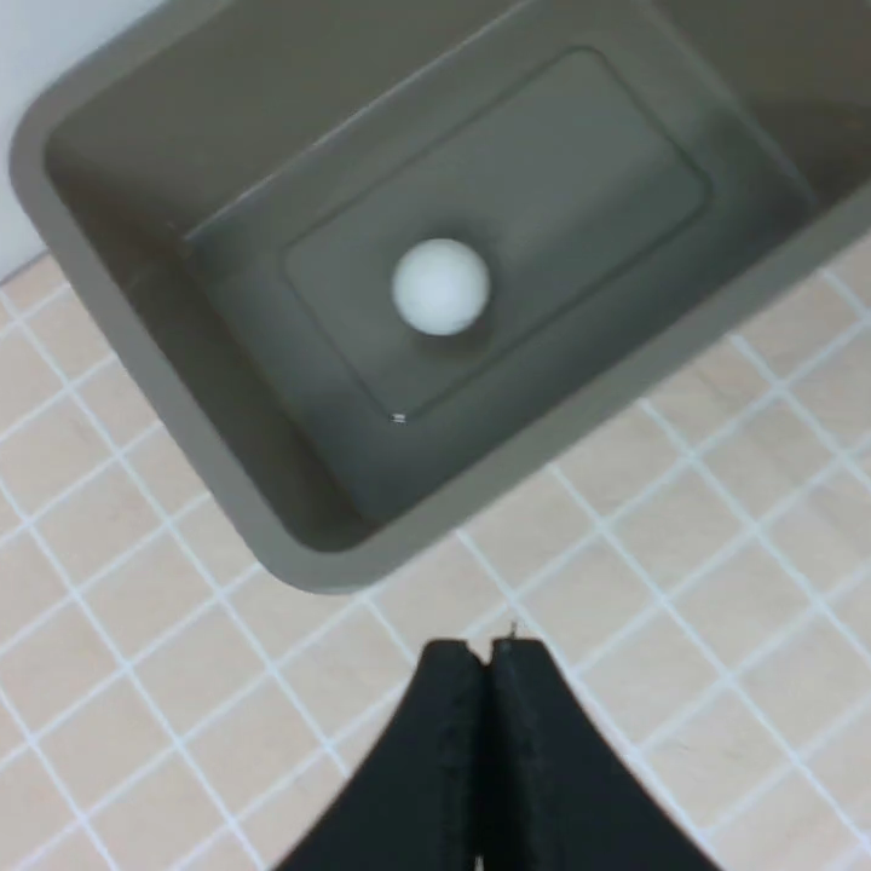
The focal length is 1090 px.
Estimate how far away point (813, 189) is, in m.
0.471
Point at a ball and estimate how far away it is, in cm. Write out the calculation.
Location: (442, 270)
Edge pixels: (392, 287), (489, 287)
Span in pixels = 489 − 392 = 97 px
Real span ≈ 4.0 cm
Distance from the camera = focal length × real span ÷ span in pixels = 1090 × 4.0 ÷ 97 = 44.9 cm
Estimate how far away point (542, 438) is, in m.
0.371
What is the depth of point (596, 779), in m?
0.086
